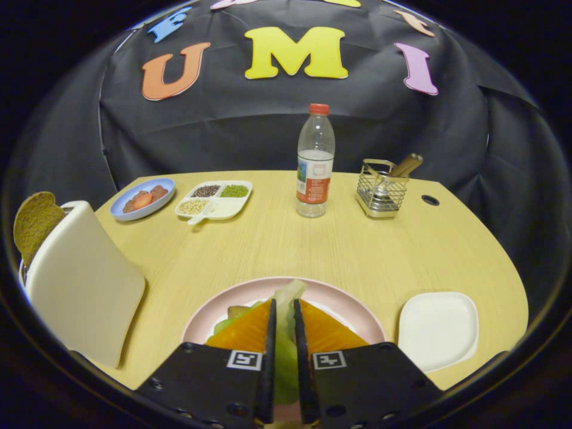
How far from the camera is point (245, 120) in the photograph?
1.914 feet

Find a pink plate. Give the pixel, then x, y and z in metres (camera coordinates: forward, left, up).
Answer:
(346, 301), at (0.183, -0.066, -0.109)

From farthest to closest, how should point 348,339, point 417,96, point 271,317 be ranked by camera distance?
point 417,96 → point 271,317 → point 348,339

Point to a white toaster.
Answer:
(80, 286)

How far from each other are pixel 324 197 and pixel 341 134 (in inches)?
16.24

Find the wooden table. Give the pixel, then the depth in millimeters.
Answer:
(322, 244), 303 millimeters

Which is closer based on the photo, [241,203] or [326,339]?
[326,339]

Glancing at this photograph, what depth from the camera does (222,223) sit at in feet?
1.163

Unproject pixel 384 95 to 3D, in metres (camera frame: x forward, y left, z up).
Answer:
(0.487, -0.350, 0.500)

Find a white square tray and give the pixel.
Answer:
(437,328)

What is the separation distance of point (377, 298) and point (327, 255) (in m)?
0.108

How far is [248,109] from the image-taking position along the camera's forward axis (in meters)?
0.562

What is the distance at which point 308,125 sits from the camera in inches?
10.85

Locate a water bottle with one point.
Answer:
[315,164]

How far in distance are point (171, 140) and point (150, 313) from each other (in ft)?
2.259

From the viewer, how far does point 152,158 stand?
61.5cm

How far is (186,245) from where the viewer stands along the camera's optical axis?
29.7 centimetres

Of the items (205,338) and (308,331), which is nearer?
(308,331)

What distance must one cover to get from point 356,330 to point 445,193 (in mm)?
613

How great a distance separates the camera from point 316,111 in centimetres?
25.6

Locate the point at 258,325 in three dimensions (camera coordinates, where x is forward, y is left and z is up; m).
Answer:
(0.099, 0.017, -0.078)

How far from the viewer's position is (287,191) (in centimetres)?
46.8
